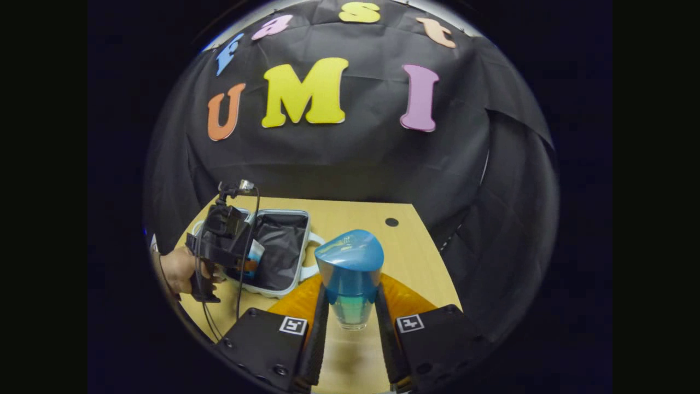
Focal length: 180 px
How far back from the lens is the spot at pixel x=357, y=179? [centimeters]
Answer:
65.4
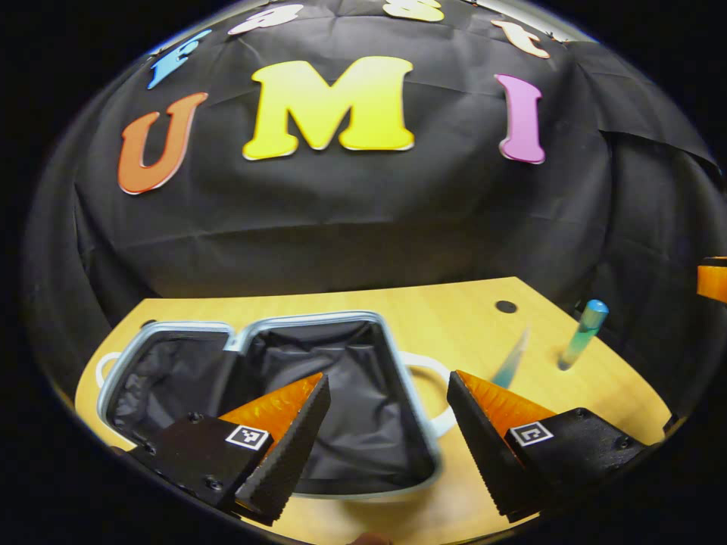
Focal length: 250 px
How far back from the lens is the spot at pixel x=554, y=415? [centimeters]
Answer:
5.6
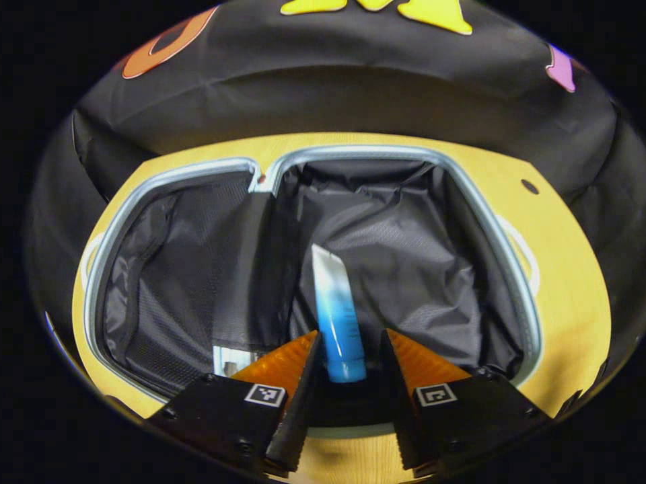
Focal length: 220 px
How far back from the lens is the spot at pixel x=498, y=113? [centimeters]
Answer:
25.1
